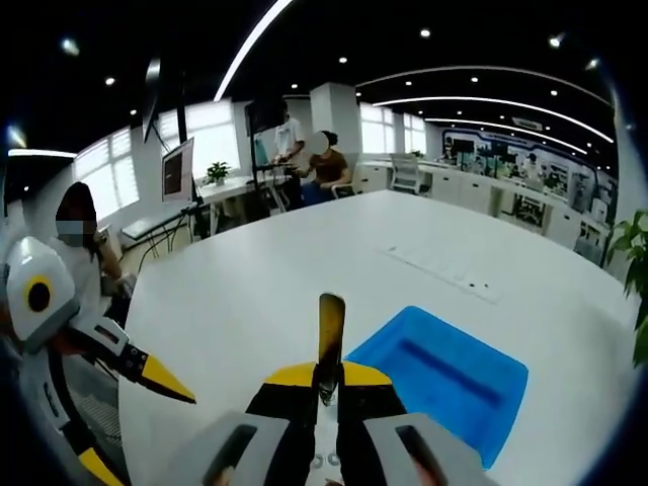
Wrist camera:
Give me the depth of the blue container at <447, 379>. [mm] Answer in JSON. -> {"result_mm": 185}
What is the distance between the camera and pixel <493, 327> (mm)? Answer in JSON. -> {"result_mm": 234}
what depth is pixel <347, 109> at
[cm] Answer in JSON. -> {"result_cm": 325.9}
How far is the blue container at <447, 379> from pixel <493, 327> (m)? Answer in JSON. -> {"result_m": 0.127}
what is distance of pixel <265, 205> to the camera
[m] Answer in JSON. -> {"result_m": 2.054}
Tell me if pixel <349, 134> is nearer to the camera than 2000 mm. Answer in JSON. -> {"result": false}
